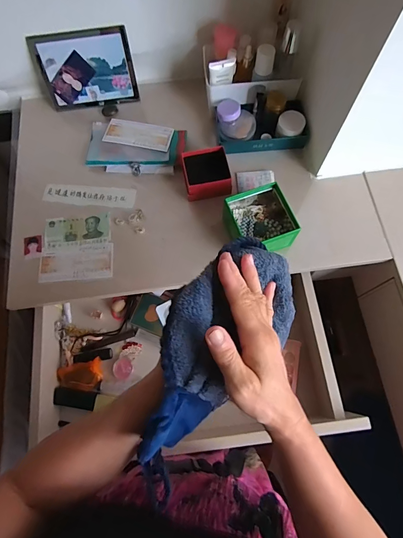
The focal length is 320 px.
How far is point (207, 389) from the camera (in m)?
0.273
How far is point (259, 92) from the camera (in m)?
0.596
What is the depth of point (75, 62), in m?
0.675
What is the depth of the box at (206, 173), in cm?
62.5
